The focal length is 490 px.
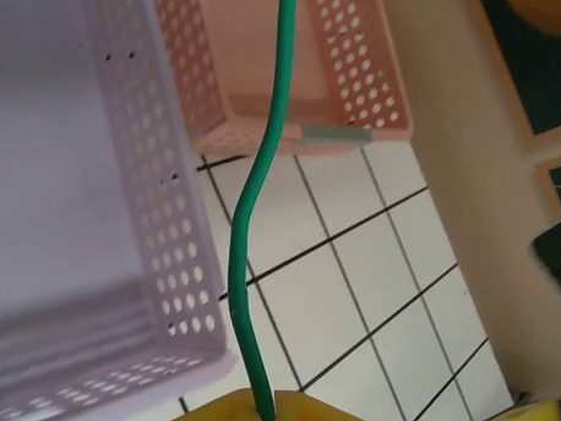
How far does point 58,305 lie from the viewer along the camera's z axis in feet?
0.955

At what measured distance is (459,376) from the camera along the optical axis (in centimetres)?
53.7

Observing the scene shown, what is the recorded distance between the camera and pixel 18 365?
0.269 m

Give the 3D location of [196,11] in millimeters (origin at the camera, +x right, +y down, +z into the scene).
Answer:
(-57, -135, 335)

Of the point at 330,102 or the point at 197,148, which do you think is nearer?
the point at 197,148

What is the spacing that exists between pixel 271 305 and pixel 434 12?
0.411 m

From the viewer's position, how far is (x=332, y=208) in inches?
18.73

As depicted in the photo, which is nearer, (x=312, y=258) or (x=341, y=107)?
(x=312, y=258)

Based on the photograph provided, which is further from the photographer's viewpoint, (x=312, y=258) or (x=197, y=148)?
(x=312, y=258)

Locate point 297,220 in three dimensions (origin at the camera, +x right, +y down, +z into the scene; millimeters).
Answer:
(15, 10, 441)

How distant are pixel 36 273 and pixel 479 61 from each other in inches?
20.28

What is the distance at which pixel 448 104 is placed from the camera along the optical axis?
60.6cm

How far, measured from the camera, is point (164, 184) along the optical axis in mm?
303

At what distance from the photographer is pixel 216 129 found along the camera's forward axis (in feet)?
1.081

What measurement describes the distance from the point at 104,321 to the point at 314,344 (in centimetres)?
18.6

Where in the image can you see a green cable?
(239, 238)

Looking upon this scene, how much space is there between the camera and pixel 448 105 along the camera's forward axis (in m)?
0.606

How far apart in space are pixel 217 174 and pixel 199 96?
0.077 m
